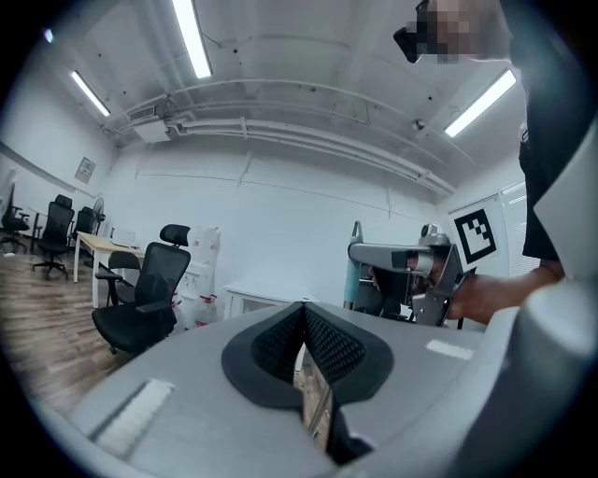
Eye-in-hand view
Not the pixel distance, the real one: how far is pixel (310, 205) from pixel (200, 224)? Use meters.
Approximately 1.632 meters.

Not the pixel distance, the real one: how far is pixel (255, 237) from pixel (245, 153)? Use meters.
Approximately 1.465 meters.

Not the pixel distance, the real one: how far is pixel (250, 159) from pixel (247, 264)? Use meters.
Approximately 1.670 meters.

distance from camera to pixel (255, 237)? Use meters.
Approximately 1.846 meters.

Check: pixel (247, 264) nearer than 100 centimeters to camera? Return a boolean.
False

